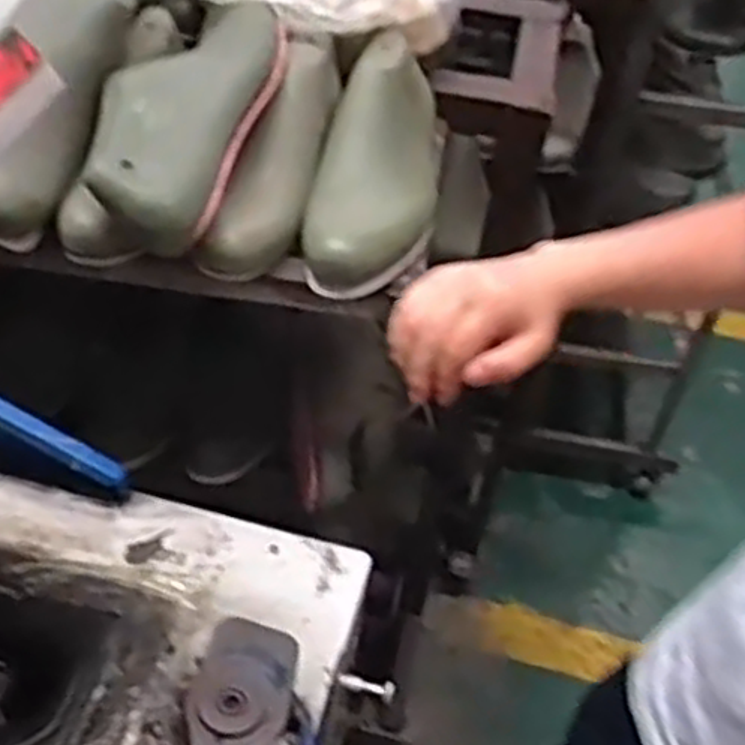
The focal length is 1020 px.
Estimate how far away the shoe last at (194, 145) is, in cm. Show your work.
Edge pixels: (256, 3), (137, 251)
Real size ≈ 20.5 cm
Apparent size = √((256 - 137)² + (251 - 3)²) = 275 px
Depth = focal length · real size / apparent size = 1020 · 20.5 / 275 = 76.0 cm
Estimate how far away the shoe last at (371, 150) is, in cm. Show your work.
Edge pixels: (402, 35), (323, 295)
Real size ≈ 21.2 cm
Apparent size = √((402 - 323)² + (295 - 35)²) = 272 px
Depth = focal length · real size / apparent size = 1020 · 21.2 / 272 = 79.5 cm
